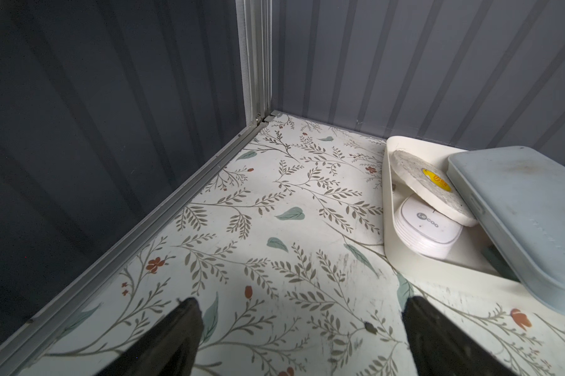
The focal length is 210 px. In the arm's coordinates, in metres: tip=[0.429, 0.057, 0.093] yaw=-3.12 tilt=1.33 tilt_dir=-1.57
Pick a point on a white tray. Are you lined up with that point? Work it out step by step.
White tray: pixel (388, 195)
Spot straight below the gripper: (291, 357)
Error right in the picture ≈ 0.098 m
Error up in the picture ≈ 0.126 m
Picture right, in the arm's axes = (cos(yaw), sin(yaw)) = (cos(-3.12), sin(-3.12)) = (-1.000, -0.022)
Picture up, in the arm's axes = (-sin(yaw), cos(yaw)) = (0.022, -1.000)
Move = error right × picture right + error up × picture up = 0.098 × (-1.000, -0.022) + 0.126 × (0.022, -1.000) = (-0.095, -0.128) m
New position = tip + move = (0.429, 0.057) + (-0.095, -0.128) = (0.334, -0.071) m
Length of the move = √((-0.095)² + (-0.128)²) = 0.159 m
Lined up (within 0.02 m)? 0.159 ≥ 0.02, so no
